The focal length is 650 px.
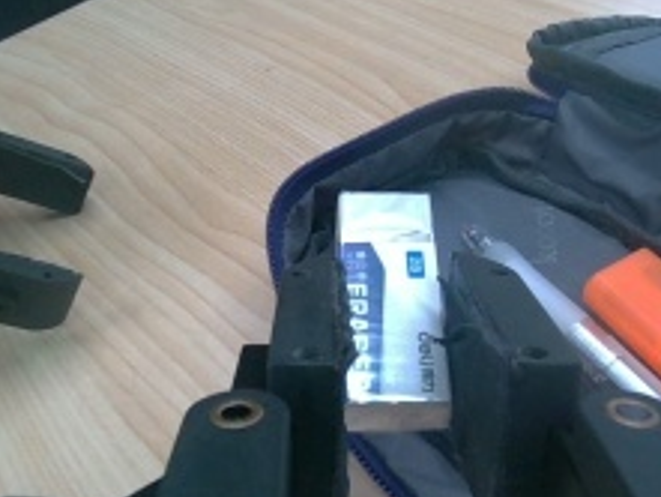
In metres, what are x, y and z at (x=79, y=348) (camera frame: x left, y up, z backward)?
(0.087, -0.035, -0.225)

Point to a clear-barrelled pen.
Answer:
(542, 297)

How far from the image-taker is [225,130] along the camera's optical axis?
0.303 metres

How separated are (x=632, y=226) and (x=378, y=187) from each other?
0.084 meters

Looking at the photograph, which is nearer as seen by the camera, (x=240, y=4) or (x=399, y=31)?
(x=399, y=31)

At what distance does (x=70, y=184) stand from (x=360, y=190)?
125mm

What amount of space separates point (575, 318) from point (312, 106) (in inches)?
6.68

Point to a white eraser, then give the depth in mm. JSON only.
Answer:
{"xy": [387, 309], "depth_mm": 92}

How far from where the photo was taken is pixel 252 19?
14.92 inches

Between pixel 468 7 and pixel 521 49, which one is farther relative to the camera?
pixel 468 7

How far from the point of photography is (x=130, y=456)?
0.629 feet

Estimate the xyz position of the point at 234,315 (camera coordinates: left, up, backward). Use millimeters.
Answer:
(33, -23, -224)

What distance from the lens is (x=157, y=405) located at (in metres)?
0.203

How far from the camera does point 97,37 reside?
1.305 feet

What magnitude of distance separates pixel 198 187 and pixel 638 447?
237mm

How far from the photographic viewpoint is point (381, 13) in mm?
359

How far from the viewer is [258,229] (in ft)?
0.829

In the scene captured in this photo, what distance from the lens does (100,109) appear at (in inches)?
13.26

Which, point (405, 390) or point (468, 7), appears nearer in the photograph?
point (405, 390)
